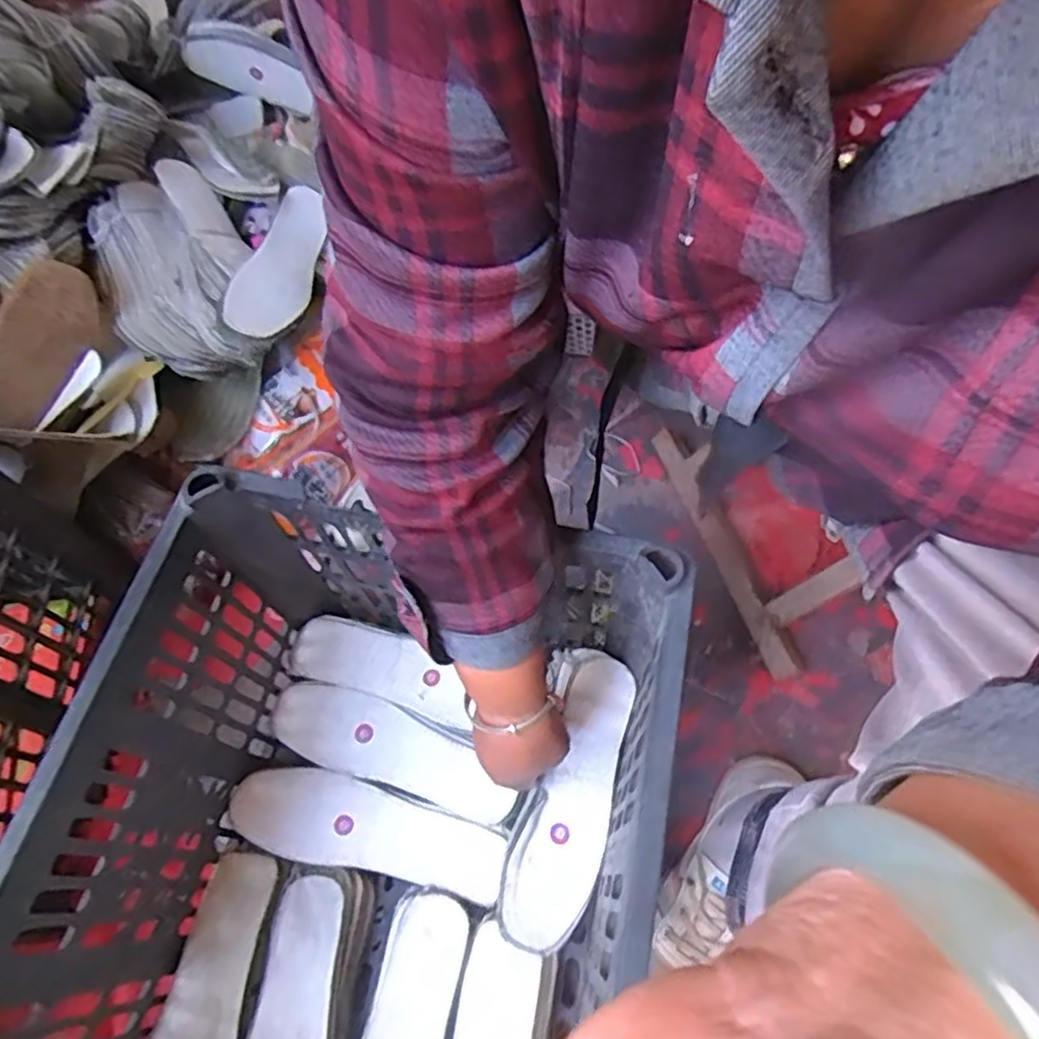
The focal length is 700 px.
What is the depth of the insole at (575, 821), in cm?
54.9
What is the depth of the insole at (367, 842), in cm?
57.8
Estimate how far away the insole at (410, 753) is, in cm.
60.8
